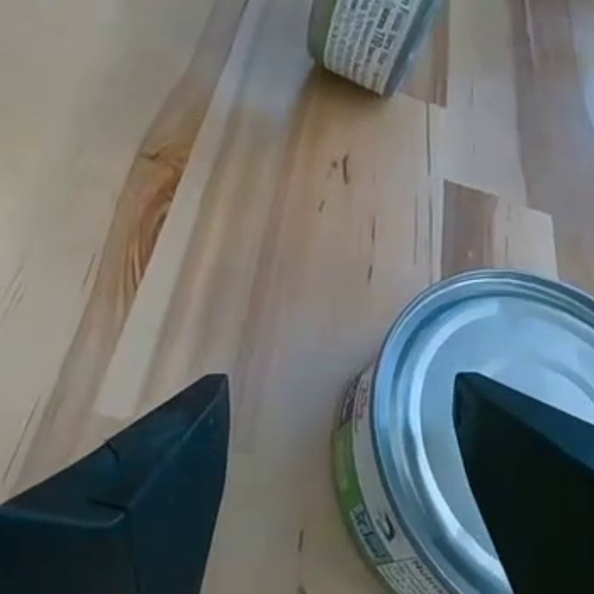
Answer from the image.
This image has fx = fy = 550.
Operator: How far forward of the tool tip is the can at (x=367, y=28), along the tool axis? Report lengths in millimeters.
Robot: Around 108 mm forward.
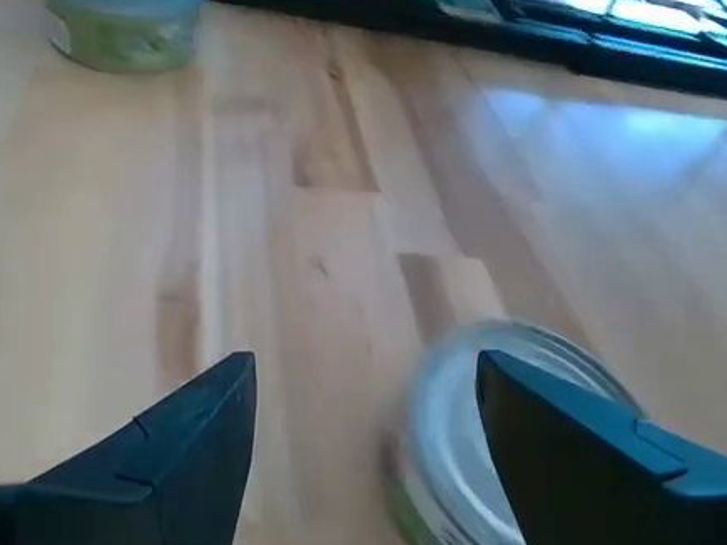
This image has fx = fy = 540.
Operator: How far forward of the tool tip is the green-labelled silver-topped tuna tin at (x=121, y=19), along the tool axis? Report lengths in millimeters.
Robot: Around 209 mm forward.
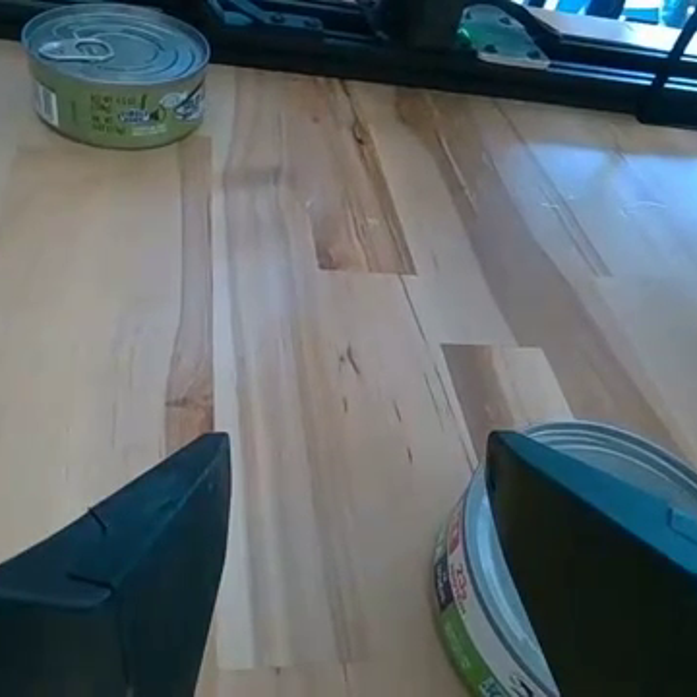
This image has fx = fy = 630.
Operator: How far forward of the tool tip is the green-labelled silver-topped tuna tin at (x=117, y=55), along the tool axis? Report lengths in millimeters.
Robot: Around 237 mm forward.
